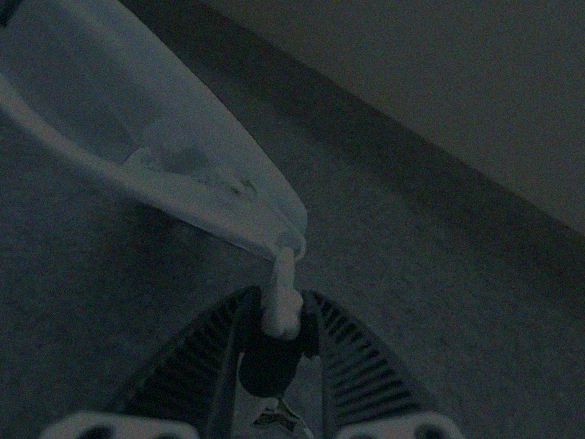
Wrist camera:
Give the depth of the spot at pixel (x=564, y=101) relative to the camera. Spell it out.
Thirty-five centimetres
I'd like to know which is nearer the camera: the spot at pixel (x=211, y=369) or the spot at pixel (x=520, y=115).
The spot at pixel (x=211, y=369)
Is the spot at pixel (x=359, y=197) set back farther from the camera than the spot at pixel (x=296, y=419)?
Yep
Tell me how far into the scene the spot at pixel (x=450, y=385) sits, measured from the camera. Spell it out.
Twenty-six centimetres
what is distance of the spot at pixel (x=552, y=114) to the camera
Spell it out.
Thirty-six centimetres
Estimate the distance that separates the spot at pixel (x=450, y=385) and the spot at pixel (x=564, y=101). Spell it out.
Twenty-six centimetres
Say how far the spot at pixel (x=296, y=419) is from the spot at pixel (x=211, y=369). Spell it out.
Sixteen centimetres
